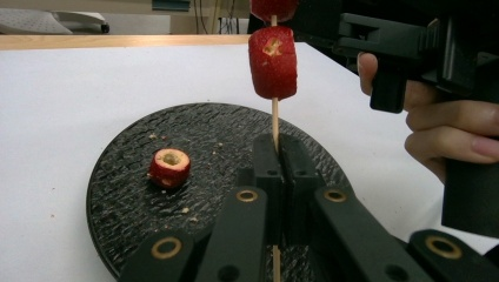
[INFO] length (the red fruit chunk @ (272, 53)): 2.3 cm.
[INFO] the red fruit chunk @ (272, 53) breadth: 1.6 cm.
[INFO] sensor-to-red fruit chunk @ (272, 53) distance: 8.5 cm.
